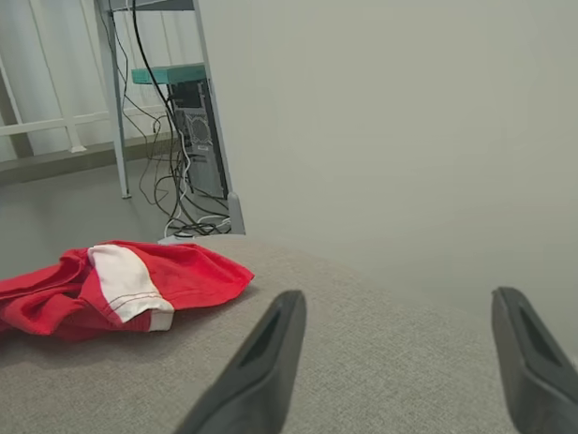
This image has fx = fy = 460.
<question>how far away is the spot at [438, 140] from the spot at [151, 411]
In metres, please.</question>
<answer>Close to 0.510 meters.</answer>
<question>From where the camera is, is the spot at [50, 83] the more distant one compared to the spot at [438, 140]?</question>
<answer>yes</answer>
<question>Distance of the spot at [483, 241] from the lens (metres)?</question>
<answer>Maybe 0.616 meters.</answer>
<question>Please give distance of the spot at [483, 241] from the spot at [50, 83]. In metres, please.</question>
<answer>About 2.215 meters, straight-line.</answer>
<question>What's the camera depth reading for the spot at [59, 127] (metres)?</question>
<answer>2.356 meters or so.</answer>
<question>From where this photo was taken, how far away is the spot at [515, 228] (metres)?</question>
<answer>About 0.569 meters from the camera.</answer>
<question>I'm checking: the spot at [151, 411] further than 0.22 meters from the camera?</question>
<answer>yes</answer>
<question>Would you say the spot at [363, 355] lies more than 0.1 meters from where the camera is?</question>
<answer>yes</answer>
